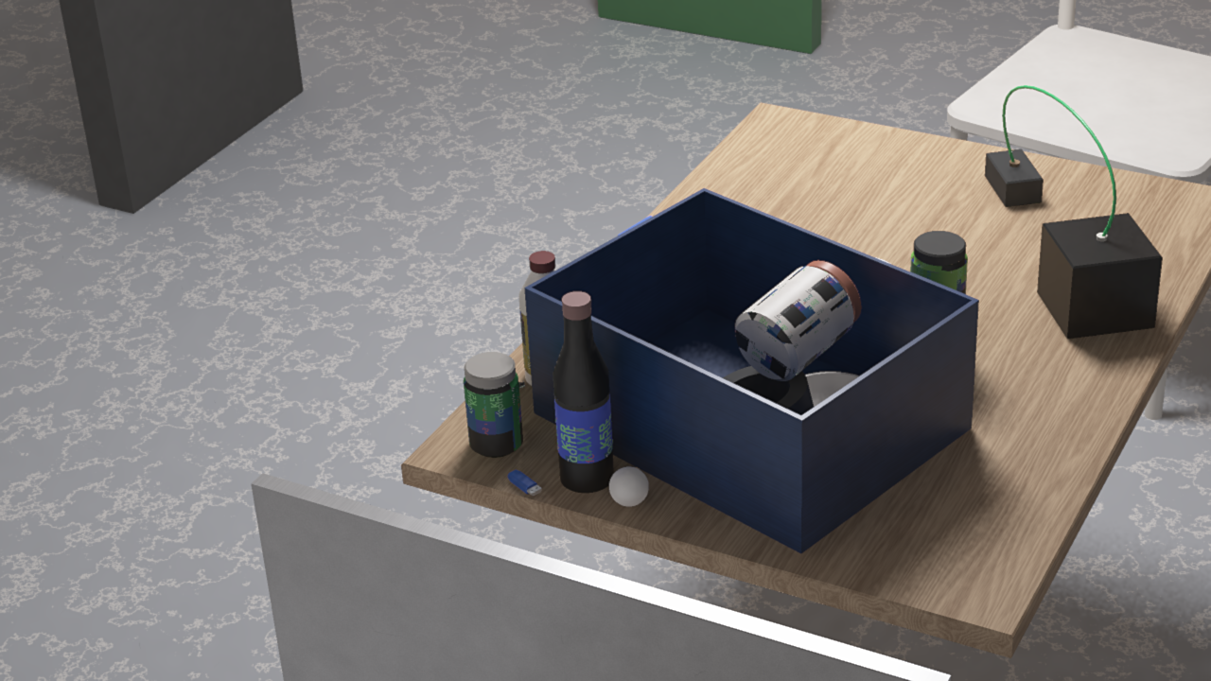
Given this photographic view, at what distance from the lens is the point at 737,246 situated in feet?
8.378

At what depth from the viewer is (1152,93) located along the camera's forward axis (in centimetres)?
349.4

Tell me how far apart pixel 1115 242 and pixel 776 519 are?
607 mm

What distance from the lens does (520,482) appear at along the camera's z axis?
7.693 ft

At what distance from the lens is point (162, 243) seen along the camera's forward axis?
13.641ft

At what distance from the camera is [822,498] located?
2.226 metres

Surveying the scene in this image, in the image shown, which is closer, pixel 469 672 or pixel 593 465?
pixel 469 672

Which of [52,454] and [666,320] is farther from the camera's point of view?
[52,454]

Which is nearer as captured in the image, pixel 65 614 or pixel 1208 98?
pixel 65 614

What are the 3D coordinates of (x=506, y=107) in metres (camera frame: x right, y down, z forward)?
(-0.212, -0.501, 4.593)

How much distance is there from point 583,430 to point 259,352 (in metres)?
1.628

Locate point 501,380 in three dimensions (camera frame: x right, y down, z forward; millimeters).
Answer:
(-114, 44, 2348)

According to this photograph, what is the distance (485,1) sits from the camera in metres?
5.075

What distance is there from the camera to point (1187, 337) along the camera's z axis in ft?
12.190

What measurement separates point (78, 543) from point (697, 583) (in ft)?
3.211

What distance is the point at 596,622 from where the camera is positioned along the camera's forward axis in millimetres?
2019

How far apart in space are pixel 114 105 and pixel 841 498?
2.313 meters

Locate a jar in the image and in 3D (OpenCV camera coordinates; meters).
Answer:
[493, 405], at (-0.124, 0.071, 2.359)
